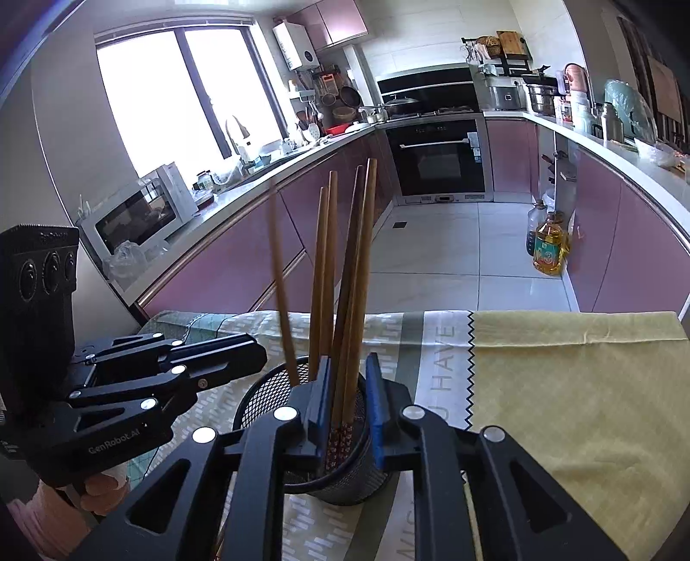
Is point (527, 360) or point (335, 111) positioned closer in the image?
point (527, 360)

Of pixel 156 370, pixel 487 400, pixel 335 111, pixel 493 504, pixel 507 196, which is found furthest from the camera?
pixel 335 111

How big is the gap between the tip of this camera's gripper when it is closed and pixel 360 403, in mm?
27

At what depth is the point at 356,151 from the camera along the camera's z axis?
5.440ft

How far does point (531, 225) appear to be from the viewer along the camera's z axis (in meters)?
1.227

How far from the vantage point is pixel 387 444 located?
68 mm

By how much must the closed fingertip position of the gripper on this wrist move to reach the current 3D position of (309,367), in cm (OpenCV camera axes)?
(-2.3, 0.3, 2.2)

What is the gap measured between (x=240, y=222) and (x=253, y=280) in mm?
219

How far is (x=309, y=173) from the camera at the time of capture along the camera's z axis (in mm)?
1203

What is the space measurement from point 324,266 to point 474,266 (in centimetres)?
148.4

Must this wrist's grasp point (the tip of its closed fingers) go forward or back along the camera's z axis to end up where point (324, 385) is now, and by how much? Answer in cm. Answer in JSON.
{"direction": "back", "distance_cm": 3.5}

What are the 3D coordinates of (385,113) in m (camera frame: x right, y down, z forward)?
(0.360, -1.684, 1.967)

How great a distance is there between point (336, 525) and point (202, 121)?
1.952m

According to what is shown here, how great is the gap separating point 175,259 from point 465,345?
0.757m

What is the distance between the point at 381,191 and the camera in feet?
6.761

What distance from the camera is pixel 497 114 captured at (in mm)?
1371

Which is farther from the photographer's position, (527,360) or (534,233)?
(534,233)

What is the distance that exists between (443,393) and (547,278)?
139.3 centimetres

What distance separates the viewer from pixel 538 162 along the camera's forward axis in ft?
4.300

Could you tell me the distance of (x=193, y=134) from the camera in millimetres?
1212

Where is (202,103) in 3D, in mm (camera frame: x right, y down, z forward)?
(-943, -1280, 1192)

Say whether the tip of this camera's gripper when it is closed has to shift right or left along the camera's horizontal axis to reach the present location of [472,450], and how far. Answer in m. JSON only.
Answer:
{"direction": "right", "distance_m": 0.036}

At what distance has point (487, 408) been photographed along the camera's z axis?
186 mm

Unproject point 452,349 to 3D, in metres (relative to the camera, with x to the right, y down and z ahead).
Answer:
(0.101, 0.048, 0.236)

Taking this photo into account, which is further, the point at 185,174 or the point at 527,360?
the point at 185,174

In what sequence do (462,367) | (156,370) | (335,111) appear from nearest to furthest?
(156,370) < (462,367) < (335,111)

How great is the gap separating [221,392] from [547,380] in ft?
1.161
